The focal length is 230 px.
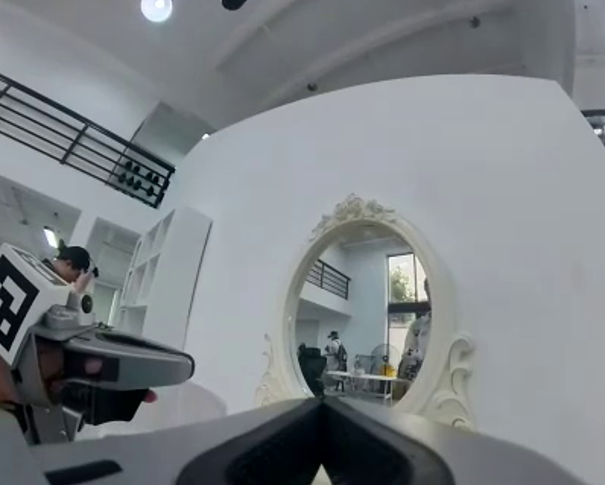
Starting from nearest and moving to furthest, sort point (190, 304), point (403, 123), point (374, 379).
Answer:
1. point (374, 379)
2. point (403, 123)
3. point (190, 304)

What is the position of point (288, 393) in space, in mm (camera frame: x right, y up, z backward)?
(-47, -419, -557)

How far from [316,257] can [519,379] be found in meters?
0.630

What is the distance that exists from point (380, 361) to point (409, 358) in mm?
75

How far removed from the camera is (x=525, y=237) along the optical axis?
0.401 metres

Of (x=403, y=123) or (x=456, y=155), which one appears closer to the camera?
(x=456, y=155)

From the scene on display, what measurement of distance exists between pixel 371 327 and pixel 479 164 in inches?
21.50

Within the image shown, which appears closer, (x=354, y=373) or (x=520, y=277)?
(x=520, y=277)

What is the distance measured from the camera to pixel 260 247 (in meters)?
0.950

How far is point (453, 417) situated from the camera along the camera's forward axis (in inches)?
12.46

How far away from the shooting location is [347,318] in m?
0.613

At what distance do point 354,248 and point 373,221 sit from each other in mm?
101

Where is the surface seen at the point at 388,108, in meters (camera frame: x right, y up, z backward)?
(0.331, 0.550, -0.856)

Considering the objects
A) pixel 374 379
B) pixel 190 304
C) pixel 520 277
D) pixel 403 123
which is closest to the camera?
pixel 520 277

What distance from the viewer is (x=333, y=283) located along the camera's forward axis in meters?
0.684

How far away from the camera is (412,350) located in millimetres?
458

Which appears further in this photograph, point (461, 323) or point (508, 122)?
point (508, 122)

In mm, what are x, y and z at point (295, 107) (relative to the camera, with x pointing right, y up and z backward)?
(-51, 865, -1415)

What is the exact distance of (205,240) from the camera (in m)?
1.352

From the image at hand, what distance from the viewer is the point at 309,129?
1.147 metres

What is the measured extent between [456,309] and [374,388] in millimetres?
274

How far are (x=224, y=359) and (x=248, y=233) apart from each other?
559 mm

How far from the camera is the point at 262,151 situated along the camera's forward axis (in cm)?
138.1
